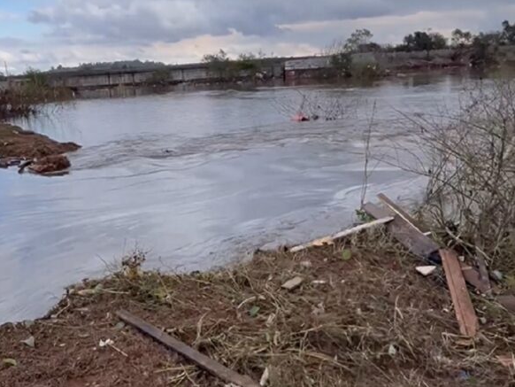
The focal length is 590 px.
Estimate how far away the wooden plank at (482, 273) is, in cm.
479.3
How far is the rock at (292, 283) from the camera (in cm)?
474.2
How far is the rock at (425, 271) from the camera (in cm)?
497.3
